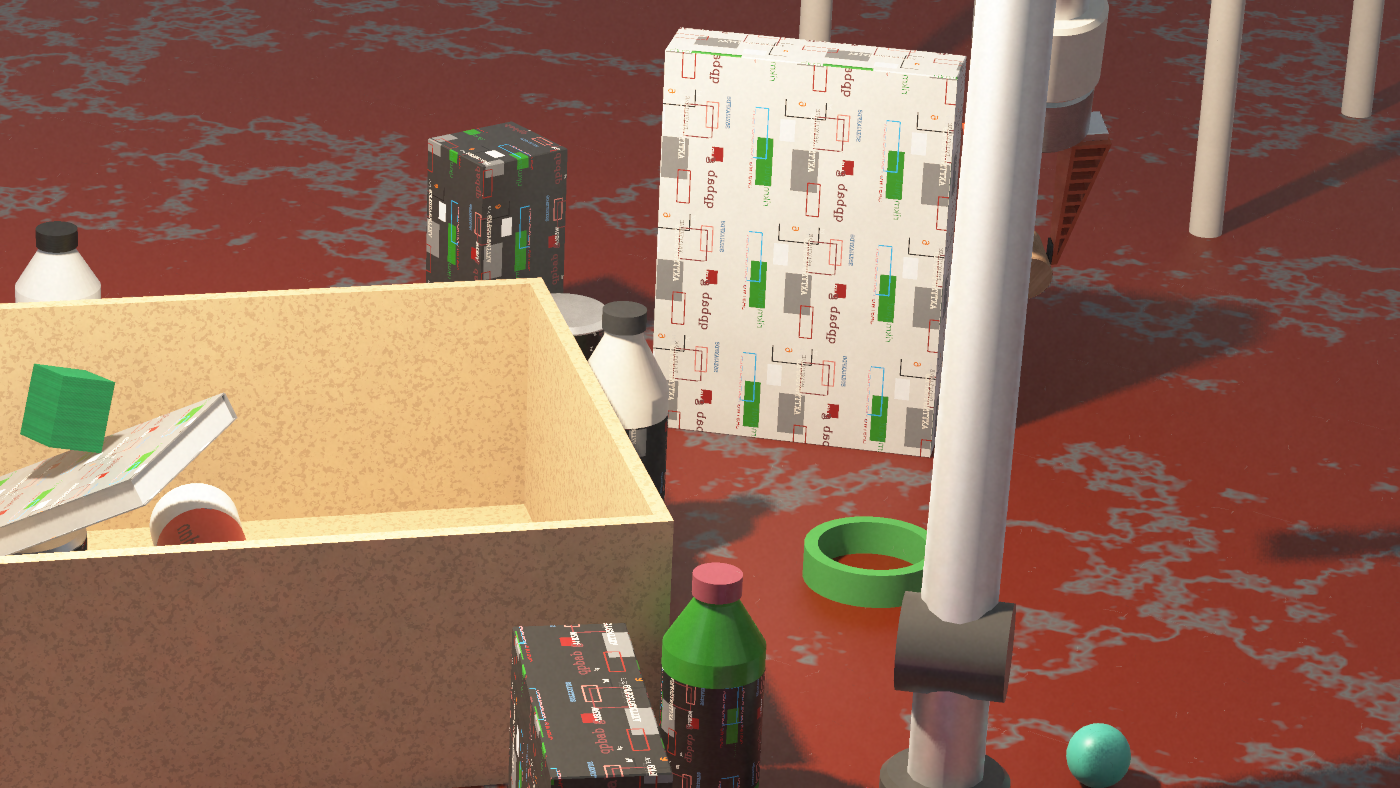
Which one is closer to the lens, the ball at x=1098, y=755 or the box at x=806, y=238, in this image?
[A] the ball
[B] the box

A

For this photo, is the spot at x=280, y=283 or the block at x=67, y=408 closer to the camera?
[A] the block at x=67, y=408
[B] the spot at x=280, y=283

A

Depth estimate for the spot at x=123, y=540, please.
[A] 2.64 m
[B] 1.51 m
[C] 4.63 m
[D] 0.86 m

A

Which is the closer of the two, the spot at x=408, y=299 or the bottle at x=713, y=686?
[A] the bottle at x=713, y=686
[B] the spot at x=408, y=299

A

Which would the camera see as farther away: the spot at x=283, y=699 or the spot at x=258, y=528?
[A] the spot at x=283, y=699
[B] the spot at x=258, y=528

B

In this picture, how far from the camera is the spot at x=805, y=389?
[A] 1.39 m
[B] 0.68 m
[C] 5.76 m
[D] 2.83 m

D

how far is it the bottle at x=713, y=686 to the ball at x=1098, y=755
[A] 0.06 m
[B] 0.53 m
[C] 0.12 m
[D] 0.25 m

D

